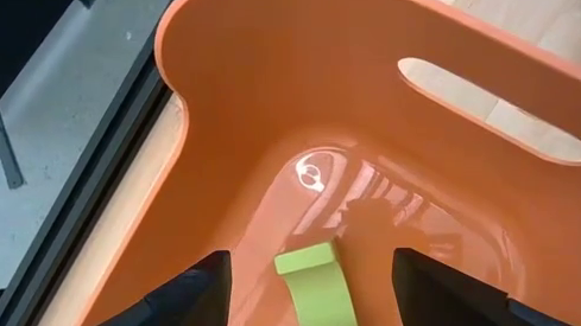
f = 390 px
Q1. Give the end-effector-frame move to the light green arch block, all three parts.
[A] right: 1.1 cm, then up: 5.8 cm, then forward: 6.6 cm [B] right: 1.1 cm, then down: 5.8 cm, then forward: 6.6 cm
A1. B

